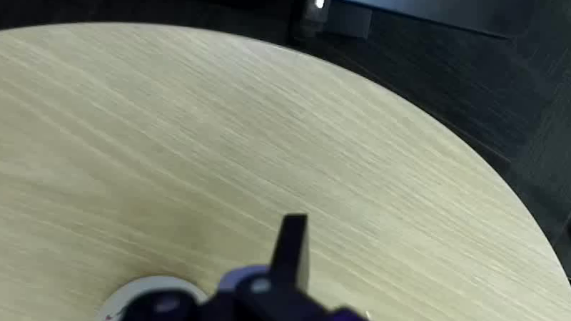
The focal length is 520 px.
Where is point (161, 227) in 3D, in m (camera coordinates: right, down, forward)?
(-0.100, 0.056, 0.444)

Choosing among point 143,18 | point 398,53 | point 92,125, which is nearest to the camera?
point 92,125

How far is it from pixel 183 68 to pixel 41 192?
0.476 feet

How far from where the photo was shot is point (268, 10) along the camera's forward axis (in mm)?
1217

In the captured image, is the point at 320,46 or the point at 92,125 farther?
the point at 320,46

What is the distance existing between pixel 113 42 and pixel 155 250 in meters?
0.17

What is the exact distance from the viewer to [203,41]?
43.5 cm

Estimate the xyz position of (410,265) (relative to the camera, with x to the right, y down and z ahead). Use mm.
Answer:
(117, 98, 477)

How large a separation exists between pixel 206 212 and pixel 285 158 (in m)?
0.08

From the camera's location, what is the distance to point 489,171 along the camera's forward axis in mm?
475

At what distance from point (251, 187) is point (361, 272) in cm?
12.8

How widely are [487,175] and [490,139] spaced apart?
3.058 ft

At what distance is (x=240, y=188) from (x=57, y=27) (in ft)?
0.60

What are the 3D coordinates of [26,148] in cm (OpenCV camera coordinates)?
(-19.4, -0.8, 42.6)

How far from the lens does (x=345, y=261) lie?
469 mm

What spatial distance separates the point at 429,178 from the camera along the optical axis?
1.537ft

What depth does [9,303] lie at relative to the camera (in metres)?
0.44

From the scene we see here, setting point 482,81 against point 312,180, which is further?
point 482,81

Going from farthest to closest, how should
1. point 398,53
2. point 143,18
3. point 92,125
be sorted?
point 398,53 → point 143,18 → point 92,125

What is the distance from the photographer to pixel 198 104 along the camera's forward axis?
43.8cm

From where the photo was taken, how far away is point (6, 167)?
425 mm

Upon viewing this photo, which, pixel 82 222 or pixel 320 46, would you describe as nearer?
pixel 82 222

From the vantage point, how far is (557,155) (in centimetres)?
136.5
